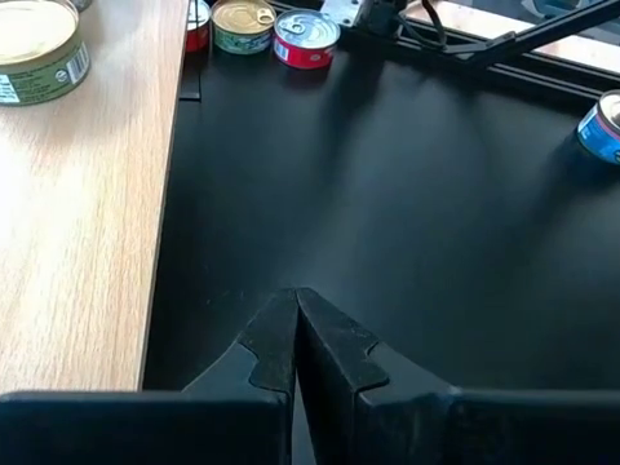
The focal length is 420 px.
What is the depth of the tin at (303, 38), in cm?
53.9
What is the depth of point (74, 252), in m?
0.23
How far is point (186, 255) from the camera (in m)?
0.40
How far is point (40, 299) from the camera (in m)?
0.21
